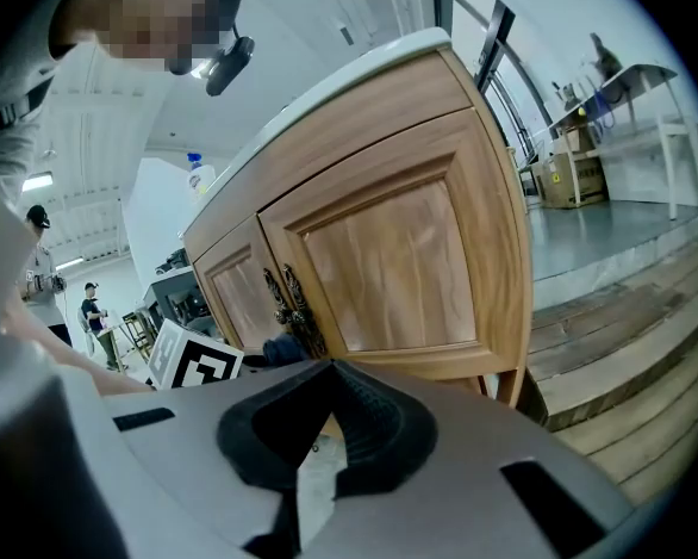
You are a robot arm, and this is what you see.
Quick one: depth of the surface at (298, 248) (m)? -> 0.221 m.
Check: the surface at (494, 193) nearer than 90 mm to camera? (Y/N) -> N.
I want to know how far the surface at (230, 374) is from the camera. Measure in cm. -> 14.4 cm.
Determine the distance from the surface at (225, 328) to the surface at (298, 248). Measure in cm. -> 31.2 cm.
